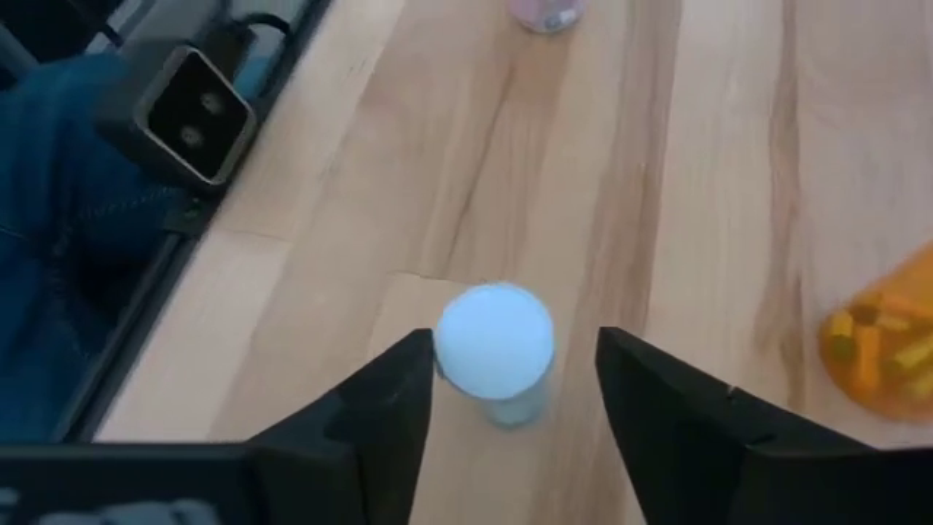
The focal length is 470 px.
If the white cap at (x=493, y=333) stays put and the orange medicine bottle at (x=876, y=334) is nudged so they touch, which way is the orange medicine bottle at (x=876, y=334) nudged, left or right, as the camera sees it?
Left.

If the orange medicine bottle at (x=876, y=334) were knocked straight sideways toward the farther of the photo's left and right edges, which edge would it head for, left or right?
Left.

